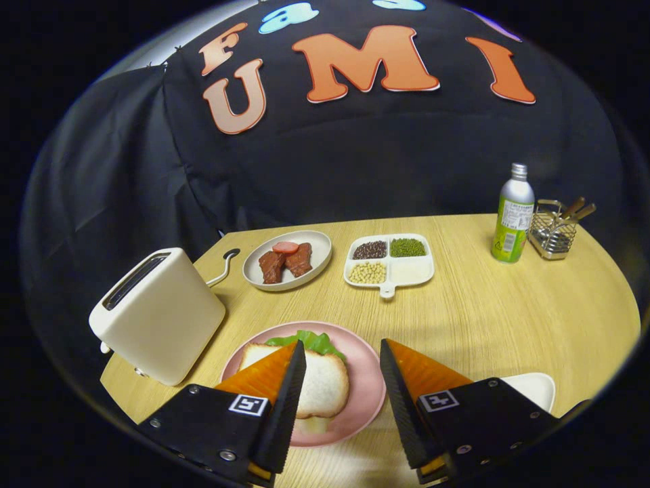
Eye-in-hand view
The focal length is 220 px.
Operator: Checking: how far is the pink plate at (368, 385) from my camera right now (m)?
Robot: 0.186 meters.
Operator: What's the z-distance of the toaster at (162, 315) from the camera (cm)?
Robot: 22.5 centimeters.
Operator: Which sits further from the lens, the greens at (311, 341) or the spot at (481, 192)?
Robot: The spot at (481, 192).
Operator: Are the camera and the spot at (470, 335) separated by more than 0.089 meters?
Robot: Yes.
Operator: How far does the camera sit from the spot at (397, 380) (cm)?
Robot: 8.3 centimeters.
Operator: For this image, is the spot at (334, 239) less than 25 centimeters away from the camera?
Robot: No.
